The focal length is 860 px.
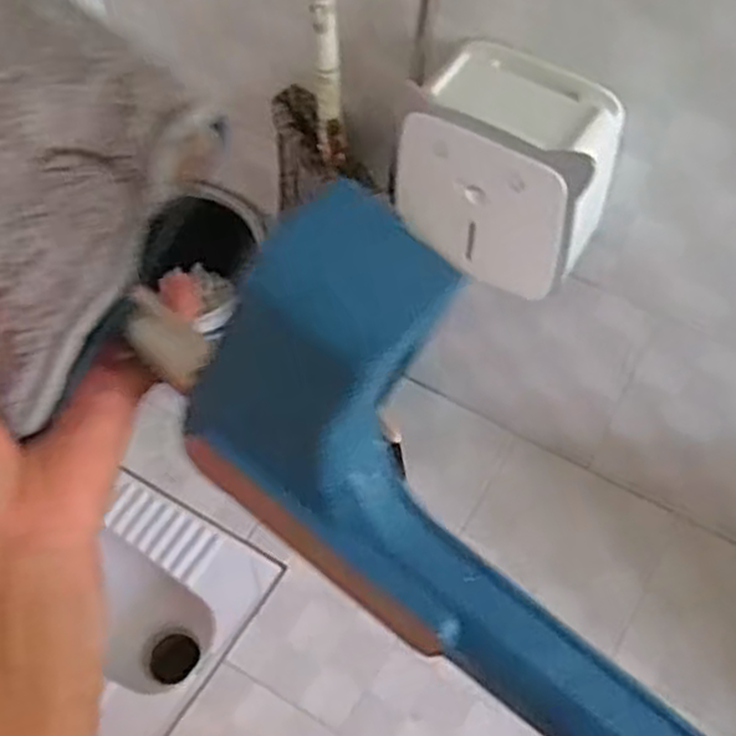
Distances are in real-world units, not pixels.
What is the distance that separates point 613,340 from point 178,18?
71.8 cm

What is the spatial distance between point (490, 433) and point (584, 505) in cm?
20.4

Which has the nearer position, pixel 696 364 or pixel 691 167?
pixel 691 167

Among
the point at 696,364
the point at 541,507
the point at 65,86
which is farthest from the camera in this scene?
the point at 541,507

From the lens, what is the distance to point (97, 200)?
31.1 cm

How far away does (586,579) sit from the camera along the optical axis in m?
1.456

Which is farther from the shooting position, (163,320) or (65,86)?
(163,320)

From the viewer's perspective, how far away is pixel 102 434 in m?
0.328

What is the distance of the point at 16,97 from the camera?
0.310 meters

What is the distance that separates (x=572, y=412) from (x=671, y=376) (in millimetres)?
215

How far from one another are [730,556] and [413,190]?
81.5cm

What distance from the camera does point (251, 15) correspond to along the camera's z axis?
109.9 cm

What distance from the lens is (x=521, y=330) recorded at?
1.272 metres

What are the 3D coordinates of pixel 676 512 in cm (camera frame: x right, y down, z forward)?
(49.9, 23.4, 137.0)

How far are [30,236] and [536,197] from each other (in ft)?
2.121

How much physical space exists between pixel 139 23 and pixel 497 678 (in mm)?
1076

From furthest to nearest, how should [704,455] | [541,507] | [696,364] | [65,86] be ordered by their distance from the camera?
[541,507]
[704,455]
[696,364]
[65,86]

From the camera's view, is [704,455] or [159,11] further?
[704,455]

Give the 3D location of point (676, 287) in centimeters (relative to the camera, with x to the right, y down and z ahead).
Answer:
(38.2, -9.9, 106.2)

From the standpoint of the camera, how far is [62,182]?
31.0cm

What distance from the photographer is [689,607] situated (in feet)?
4.419

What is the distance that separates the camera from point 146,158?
0.306 meters

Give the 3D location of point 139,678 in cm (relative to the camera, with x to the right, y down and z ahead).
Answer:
(-38.1, 52.0, 143.6)
